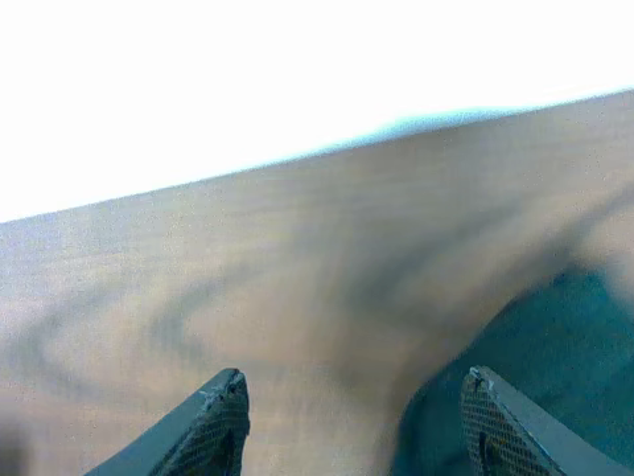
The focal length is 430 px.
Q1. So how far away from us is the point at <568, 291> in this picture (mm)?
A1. 191 millimetres.

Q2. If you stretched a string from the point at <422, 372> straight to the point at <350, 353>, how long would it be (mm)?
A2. 35 millimetres.

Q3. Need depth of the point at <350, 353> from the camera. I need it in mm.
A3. 205 millimetres.

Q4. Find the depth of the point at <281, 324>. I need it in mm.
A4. 219 millimetres.

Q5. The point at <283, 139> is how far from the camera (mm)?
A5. 264 millimetres.

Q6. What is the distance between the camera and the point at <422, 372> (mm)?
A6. 193 millimetres.

